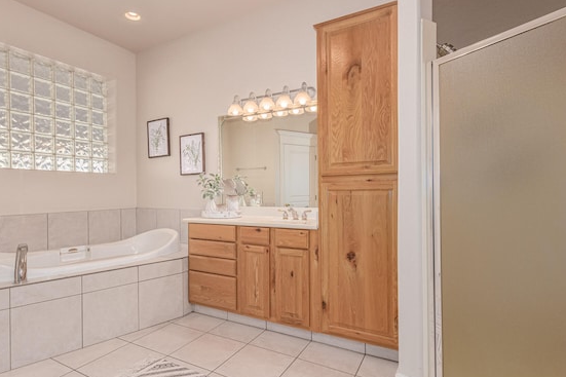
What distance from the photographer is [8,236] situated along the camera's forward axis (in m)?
2.79

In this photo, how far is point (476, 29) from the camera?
2.63m

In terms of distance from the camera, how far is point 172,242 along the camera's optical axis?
10.1 feet

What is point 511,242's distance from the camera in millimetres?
1364

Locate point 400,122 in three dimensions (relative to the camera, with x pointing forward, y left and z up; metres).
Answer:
(1.77, -0.63, 0.35)

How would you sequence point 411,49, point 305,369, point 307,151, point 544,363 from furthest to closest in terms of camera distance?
point 307,151 → point 305,369 → point 411,49 → point 544,363

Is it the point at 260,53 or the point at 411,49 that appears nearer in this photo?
the point at 411,49

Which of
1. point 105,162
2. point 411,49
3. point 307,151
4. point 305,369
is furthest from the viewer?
point 105,162

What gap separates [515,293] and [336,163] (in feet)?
3.92

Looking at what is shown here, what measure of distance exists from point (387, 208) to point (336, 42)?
3.79 feet

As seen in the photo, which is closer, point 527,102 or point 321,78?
point 527,102

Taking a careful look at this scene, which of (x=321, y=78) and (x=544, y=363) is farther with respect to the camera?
(x=321, y=78)

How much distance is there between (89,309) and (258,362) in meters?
1.30

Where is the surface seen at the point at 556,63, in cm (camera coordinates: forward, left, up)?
(123, -100, 46)

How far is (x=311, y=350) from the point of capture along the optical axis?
228 centimetres

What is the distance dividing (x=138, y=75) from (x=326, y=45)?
2.73 metres

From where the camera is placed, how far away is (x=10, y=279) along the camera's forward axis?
2.11 meters

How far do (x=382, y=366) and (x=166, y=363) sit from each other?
4.55ft

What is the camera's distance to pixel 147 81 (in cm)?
389

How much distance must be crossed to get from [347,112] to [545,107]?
1083 millimetres

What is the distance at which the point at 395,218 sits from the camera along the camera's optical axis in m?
2.00

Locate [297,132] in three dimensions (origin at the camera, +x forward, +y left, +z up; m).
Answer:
(2.94, -0.13, 0.51)

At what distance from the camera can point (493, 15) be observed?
2.59 meters
